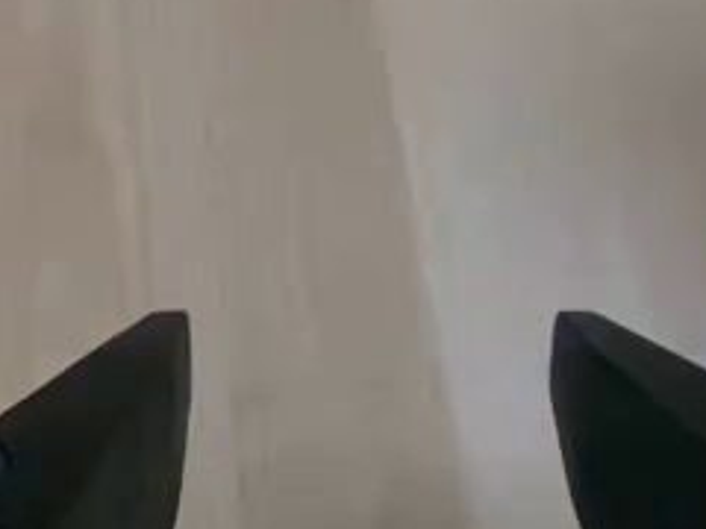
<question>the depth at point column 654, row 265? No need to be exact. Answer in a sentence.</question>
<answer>The photo places point column 654, row 265 at a depth of 22 cm.</answer>
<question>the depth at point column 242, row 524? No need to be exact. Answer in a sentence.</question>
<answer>The photo places point column 242, row 524 at a depth of 21 cm.</answer>
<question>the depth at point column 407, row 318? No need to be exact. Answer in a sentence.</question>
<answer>The photo places point column 407, row 318 at a depth of 22 cm.</answer>
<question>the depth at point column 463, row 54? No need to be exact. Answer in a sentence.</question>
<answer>The photo places point column 463, row 54 at a depth of 24 cm.</answer>
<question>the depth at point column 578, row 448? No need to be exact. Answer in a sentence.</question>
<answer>The photo places point column 578, row 448 at a depth of 10 cm.</answer>
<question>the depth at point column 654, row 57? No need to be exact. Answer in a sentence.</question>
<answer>The photo places point column 654, row 57 at a depth of 23 cm.</answer>
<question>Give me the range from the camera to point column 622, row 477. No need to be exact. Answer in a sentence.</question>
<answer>The z-distance from the camera to point column 622, row 477 is 9 cm.</answer>
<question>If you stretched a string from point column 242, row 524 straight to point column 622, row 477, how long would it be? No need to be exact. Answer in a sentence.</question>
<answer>Point column 242, row 524 and point column 622, row 477 are 13 cm apart.</answer>
